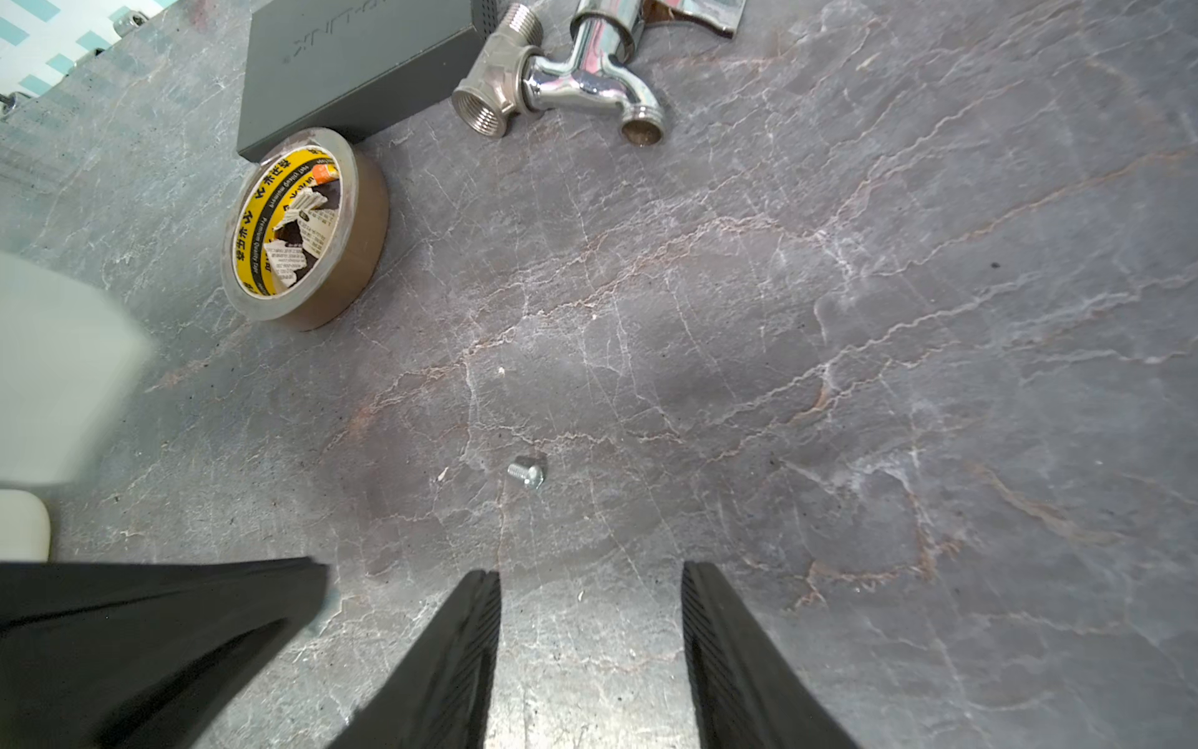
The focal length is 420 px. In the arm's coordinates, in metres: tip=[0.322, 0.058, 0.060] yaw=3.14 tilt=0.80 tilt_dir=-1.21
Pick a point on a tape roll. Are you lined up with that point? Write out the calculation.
Tape roll: pixel (301, 305)
Where the gripper would land if lowered straight down: (645, 563)
Gap right in the picture: about -0.163 m
Gap up in the picture: about 0.102 m
Picture right, in the arm's axes = (cos(yaw), sin(yaw)) = (cos(3.14), sin(3.14)) = (-1.000, 0.002)
Picture up, in the arm's axes = (-sin(yaw), cos(yaw)) = (-0.002, -1.000)
Move = gap right * picture right + gap up * picture up = -0.163 * (-1.000, 0.002) + 0.102 * (-0.002, -1.000) = (0.163, -0.102) m
New position = tip + move = (0.322, 0.058) + (0.163, -0.102) = (0.485, -0.044) m
Distance to move = sqrt(0.163^2 + (-0.102)^2) = 0.192 m
Lined up (within 0.02 m)? 0.192 >= 0.02, so no
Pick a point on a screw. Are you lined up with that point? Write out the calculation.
Screw: pixel (530, 474)
Where the gripper would land if lowered straight down: (645, 563)
Gap right in the picture: about -0.042 m
Gap up in the picture: about 0.027 m
Picture right, in the arm's axes = (cos(yaw), sin(yaw)) = (cos(3.14), sin(3.14)) = (-1.000, 0.002)
Picture up, in the arm's axes = (-sin(yaw), cos(yaw)) = (-0.002, -1.000)
Move = gap right * picture right + gap up * picture up = -0.042 * (-1.000, 0.002) + 0.027 * (-0.002, -1.000) = (0.042, -0.027) m
New position = tip + move = (0.322, 0.058) + (0.042, -0.027) = (0.364, 0.031) m
Distance to move = sqrt(0.042^2 + (-0.027)^2) = 0.050 m
Lined up (within 0.02 m)? 0.050 >= 0.02, so no
